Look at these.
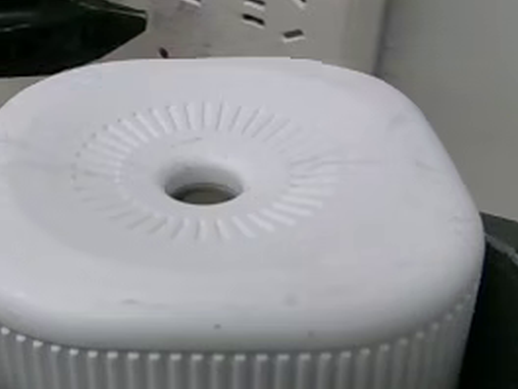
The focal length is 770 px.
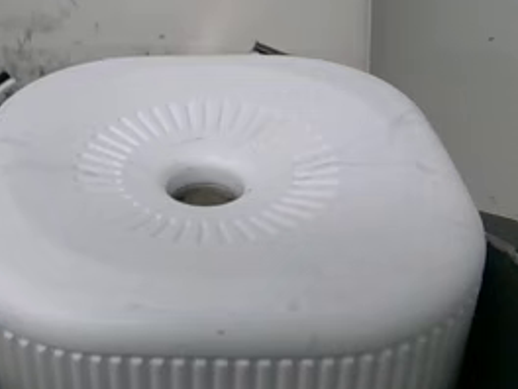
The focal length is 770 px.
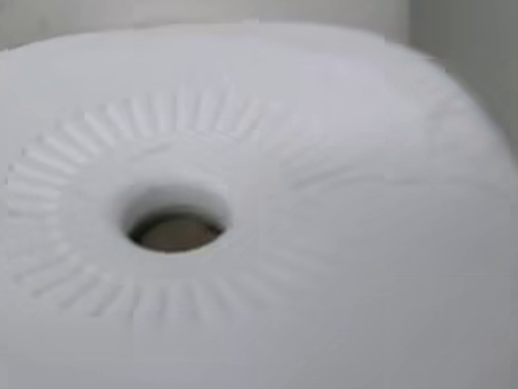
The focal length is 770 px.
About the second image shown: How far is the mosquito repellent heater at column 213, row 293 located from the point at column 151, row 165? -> 2.3 centimetres
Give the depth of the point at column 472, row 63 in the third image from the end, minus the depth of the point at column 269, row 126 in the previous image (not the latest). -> 15.8 centimetres
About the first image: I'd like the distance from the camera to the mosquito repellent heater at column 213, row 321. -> 6.6 centimetres
